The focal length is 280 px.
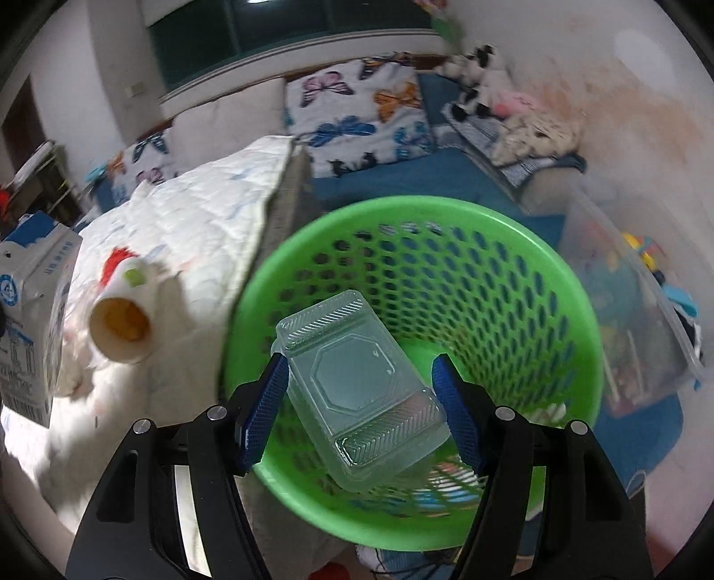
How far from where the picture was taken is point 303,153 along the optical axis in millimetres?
442

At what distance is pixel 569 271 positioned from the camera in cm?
17.7

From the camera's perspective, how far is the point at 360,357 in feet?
0.436

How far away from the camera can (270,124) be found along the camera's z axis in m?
0.940

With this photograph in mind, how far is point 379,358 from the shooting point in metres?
0.131

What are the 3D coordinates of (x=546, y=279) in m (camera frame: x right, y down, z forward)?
(0.160, -0.007, 0.195)

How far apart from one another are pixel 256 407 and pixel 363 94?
3.705 feet

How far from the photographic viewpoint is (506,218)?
0.716 feet

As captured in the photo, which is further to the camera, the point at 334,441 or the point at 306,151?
the point at 306,151

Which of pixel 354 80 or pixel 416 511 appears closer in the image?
pixel 416 511

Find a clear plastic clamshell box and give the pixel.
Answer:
[357,392]

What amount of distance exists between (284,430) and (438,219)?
0.220 metres

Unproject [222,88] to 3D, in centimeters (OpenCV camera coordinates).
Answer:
(-96.4, -140.9, 138.0)

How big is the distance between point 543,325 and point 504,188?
0.756m

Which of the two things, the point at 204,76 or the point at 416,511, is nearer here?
the point at 416,511

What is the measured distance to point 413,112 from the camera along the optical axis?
94.8 centimetres

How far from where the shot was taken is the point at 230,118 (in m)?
0.907

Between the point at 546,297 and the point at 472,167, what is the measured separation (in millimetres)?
921
